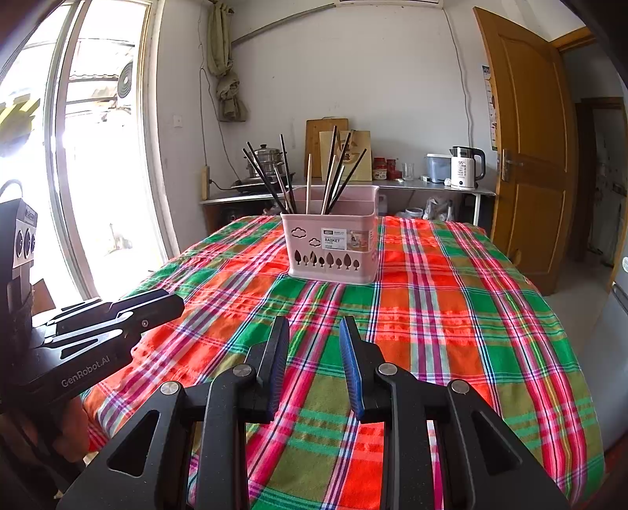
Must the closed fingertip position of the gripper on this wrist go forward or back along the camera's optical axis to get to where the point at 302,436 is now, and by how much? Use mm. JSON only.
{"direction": "forward", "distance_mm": 34}

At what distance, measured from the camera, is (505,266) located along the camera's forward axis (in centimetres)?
36.2

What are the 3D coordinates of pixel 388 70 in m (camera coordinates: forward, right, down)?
(1.240, 0.538, -1.361)

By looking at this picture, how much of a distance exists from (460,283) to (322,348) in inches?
9.66

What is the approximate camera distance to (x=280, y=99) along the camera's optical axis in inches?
60.19

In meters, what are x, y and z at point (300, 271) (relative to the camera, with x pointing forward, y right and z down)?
(0.411, -0.021, 0.014)

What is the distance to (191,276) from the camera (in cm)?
43.5

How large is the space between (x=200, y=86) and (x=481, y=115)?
2017 millimetres

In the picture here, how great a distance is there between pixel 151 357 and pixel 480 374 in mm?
384

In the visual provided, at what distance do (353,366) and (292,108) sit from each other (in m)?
1.899

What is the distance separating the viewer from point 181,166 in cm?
129.9

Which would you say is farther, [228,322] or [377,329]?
[228,322]

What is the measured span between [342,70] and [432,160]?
3.043ft

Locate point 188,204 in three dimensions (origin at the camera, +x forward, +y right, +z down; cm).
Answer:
(142.3, -81.8, -39.2)

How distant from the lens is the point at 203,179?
1.472 meters

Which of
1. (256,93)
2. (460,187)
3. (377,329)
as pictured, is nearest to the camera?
(377,329)

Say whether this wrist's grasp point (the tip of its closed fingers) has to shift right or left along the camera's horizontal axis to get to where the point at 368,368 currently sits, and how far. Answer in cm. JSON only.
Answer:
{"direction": "right", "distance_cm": 1.9}

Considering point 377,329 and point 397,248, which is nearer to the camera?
point 377,329

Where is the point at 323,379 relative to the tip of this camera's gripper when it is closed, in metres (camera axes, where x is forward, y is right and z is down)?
(0.090, 0.010, 0.078)

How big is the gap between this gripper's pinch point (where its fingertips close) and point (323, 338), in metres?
0.153

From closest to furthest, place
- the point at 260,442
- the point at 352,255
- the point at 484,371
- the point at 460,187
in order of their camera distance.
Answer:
the point at 260,442 → the point at 484,371 → the point at 352,255 → the point at 460,187

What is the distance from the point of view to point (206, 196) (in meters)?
1.514

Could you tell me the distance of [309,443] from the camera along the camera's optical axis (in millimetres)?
156

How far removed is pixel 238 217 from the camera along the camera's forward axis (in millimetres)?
1631

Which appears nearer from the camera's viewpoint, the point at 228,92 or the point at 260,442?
the point at 260,442

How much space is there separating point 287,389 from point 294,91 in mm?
1901

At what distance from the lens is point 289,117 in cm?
158.5
